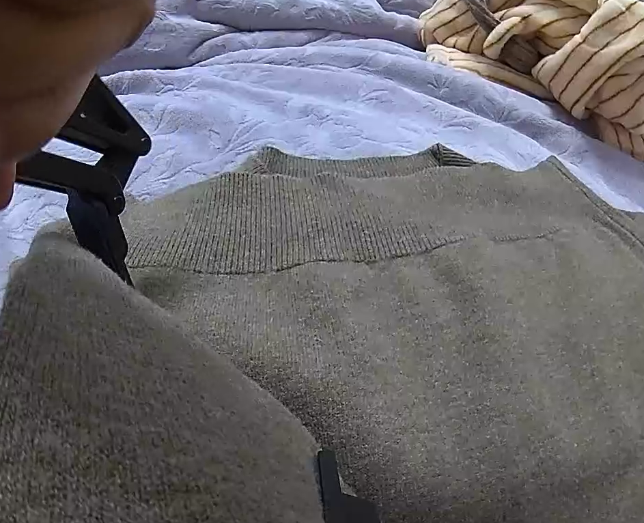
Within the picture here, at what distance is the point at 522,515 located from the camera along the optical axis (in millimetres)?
121

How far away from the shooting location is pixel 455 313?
0.616ft

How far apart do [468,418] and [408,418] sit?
2.5 centimetres

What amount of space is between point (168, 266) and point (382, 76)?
31.1cm

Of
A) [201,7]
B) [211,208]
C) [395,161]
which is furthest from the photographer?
[201,7]

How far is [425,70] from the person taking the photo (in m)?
0.391

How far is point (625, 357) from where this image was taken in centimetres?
17.5

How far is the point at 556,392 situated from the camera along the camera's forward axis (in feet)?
0.524

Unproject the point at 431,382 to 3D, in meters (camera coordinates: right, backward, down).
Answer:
(0.046, -0.163, 0.048)

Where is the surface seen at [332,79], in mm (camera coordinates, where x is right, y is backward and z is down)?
(11, -378, -176)

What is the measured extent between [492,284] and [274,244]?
0.113m

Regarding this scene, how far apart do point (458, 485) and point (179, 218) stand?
0.191m

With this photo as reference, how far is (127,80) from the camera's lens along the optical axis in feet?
1.216

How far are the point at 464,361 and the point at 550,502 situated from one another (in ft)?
0.231

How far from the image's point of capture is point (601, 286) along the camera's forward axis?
0.209 m

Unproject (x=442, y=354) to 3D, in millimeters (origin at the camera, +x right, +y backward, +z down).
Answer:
(52, -174, 38)

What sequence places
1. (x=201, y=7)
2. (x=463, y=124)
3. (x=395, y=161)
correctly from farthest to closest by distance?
(x=201, y=7), (x=463, y=124), (x=395, y=161)

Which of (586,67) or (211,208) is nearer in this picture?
(211,208)

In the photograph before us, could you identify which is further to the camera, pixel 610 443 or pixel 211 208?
pixel 211 208

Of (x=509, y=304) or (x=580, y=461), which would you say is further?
(x=509, y=304)

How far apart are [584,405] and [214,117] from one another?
319 mm

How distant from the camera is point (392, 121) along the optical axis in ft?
1.119

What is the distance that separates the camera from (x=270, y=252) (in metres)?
0.212
